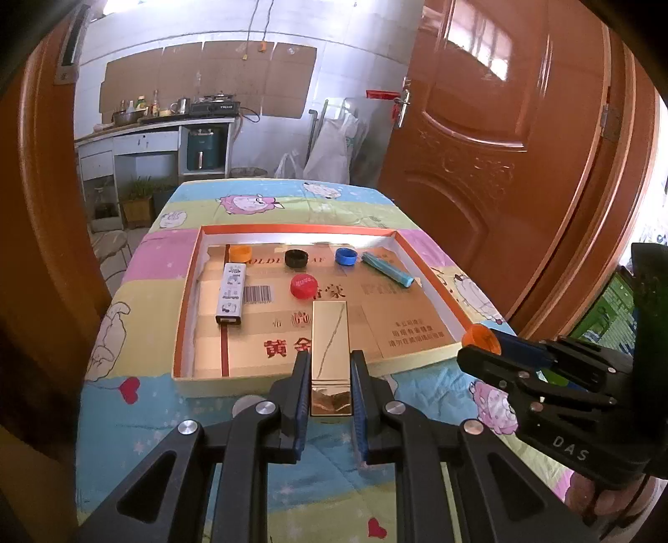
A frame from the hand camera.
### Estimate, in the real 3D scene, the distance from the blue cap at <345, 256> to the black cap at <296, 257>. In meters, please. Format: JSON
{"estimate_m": 0.072}

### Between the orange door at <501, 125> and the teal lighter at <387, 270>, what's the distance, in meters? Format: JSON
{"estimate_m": 0.594}

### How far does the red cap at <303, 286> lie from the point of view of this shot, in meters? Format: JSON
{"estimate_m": 0.274}

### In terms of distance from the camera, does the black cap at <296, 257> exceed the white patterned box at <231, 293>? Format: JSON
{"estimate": true}

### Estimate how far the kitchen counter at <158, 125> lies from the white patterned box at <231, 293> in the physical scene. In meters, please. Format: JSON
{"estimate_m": 1.549}

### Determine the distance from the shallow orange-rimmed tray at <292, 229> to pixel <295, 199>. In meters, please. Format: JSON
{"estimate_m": 0.184}

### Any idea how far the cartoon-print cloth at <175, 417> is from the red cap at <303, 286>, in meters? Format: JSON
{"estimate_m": 0.183}

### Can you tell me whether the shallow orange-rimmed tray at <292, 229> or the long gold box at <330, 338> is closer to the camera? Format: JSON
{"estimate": "long gold box"}

